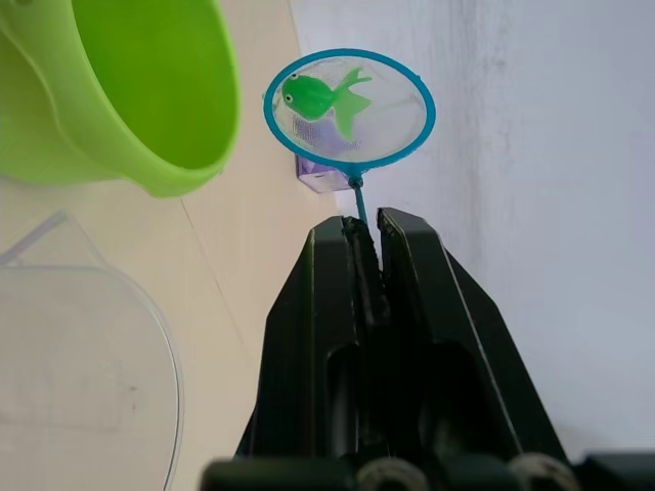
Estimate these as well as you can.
**How far away from the viewer does the spot at pixel <310, 112> sit, in millimetres? Leave out the unit.**
164

**Need depth of the spot at pixel <36, 69> from the camera. (in millimetres) Leave out the unit.**
121

**Estimate the camera's range to the spot at pixel <338, 255>. (in millimetres) Leave out the unit.**
72

